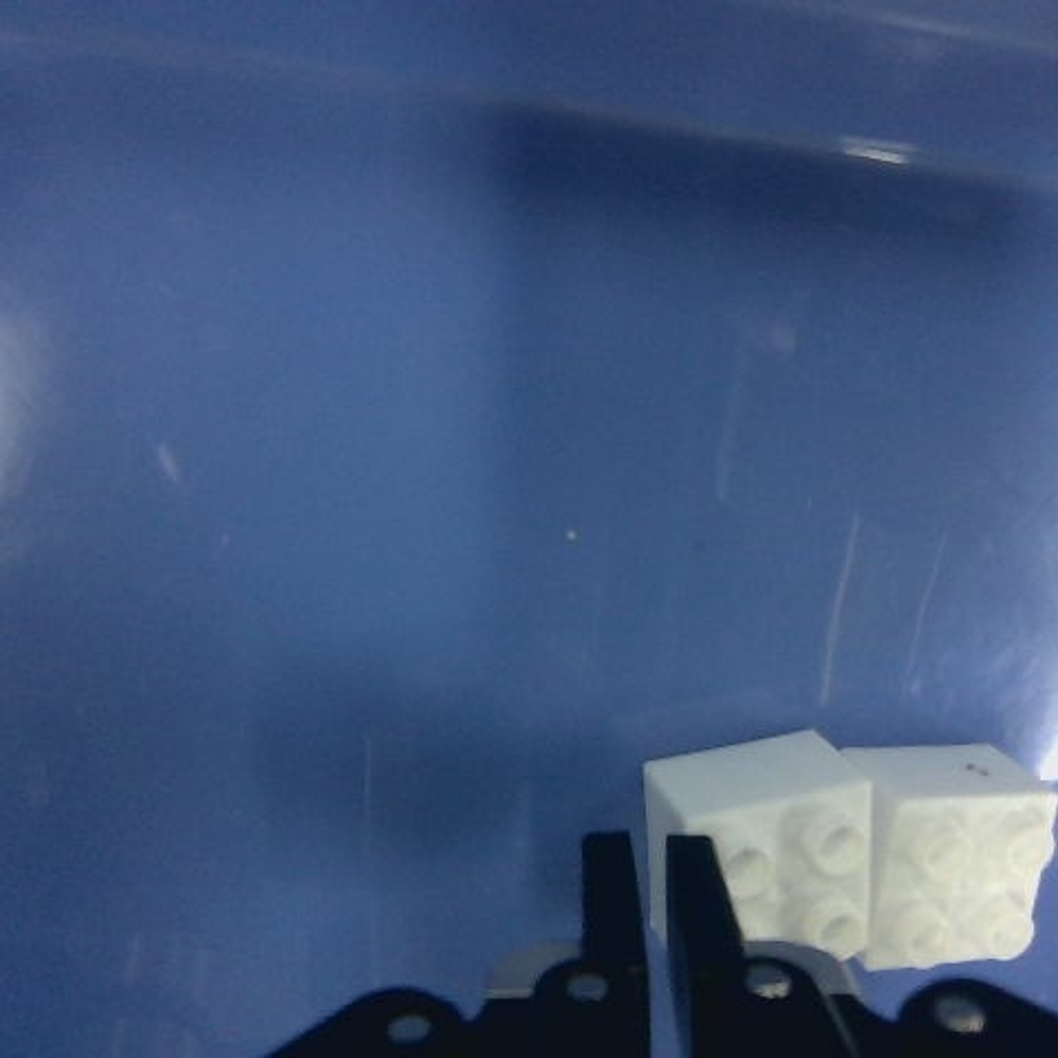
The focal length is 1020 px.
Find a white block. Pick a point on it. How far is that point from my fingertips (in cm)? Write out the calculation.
Where the fingertips would meet: pixel (649, 899), depth ~ 16.0 cm
White block: pixel (964, 821), depth ~ 16.7 cm
Ahead = object depth - fingertip depth = 16.7 - 16.0 = 0.7 cm
Right of the fingertips ~ 5.2 cm
Down from the fingertips ~ -1.0 cm
Distance = sqrt(ahead**2 + right**2 + down**2) = sqrt(0.7**2 + 5.2**2 + (-1.0)**2) = 5.3 cm
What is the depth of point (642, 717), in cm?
17.0
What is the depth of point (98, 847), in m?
0.150
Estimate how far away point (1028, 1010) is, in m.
0.105
